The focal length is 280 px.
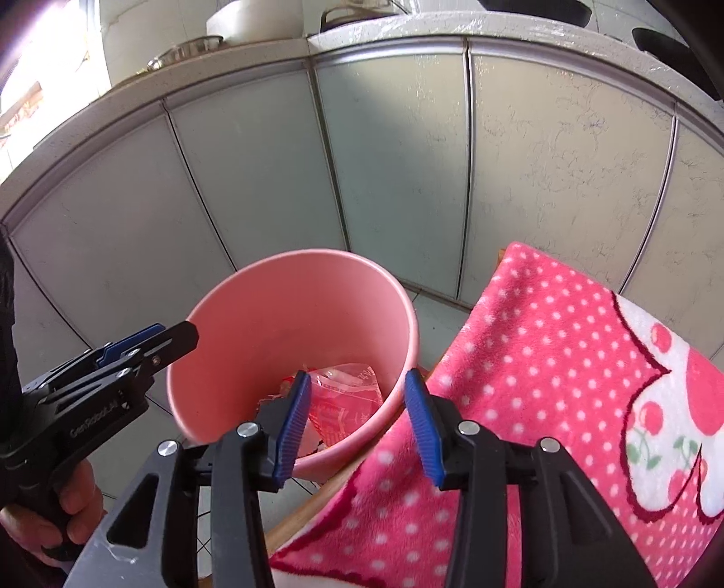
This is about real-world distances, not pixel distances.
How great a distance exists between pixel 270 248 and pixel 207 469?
644 millimetres

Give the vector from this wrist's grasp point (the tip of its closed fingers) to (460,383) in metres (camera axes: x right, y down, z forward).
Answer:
(0.060, 0.010, 0.030)

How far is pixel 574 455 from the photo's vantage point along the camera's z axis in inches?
4.70

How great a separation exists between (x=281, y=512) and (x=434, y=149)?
87.4cm

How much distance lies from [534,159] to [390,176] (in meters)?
0.343

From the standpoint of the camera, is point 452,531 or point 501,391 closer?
point 452,531

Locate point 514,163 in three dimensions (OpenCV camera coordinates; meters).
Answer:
(0.291, -0.273, 0.416)

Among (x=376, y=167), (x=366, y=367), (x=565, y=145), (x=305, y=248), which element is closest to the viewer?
(x=366, y=367)

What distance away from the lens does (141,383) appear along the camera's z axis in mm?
94

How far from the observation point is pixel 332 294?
31.7 centimetres

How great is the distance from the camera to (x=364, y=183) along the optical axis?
68.1 centimetres

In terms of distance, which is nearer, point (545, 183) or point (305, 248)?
point (545, 183)

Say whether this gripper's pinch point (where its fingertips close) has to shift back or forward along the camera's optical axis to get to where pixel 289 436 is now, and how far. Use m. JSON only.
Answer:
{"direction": "back", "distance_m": 0.049}

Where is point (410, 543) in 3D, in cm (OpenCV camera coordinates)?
(2.7, 12.8, 10.9)

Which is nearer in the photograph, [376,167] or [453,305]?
[376,167]

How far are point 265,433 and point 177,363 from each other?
0.194 m

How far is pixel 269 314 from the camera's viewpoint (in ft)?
1.080

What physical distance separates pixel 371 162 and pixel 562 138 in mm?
444

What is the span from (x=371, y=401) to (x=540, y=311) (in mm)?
189

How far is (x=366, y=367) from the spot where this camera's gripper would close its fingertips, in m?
0.163

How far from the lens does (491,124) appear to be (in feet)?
1.283

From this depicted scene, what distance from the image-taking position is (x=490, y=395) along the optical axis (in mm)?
160

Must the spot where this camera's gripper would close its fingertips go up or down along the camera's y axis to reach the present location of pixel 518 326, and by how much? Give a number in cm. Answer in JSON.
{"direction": "up", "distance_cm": 2.2}

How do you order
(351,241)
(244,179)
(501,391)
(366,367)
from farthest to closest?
(351,241)
(244,179)
(366,367)
(501,391)

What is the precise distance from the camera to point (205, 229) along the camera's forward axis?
48.6 cm

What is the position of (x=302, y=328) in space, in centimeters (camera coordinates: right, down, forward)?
(-7.5, 2.8, 36.1)

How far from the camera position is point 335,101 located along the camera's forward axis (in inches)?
21.17
